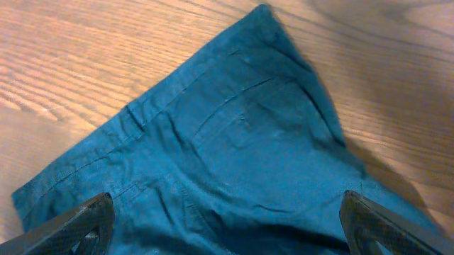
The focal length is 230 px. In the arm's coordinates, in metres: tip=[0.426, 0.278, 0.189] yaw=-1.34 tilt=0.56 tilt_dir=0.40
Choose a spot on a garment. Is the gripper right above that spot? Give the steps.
Garment: pixel (221, 162)
Where the gripper would land: (240, 176)
Offset right in the image ≈ -0.022 m
Offset up in the image ≈ 0.015 m
Image right, in the arm's axes = (cos(yaw), sin(yaw)) = (cos(-1.34), sin(-1.34)) = (0.229, -0.973)
Image up, in the arm's axes = (-sin(yaw), cos(yaw)) = (0.973, 0.229)
Move = offset right × image right + offset up × image up = -0.022 × (0.229, -0.973) + 0.015 × (0.973, 0.229) = (0.010, 0.025) m
Goal = tip + move = (0.426, 0.278) + (0.010, 0.025) = (0.436, 0.303) m
Length of the move = √(0.010² + 0.025²) = 0.027 m
Lined up (within 0.02 m)? 0.027 ≥ 0.02, so no
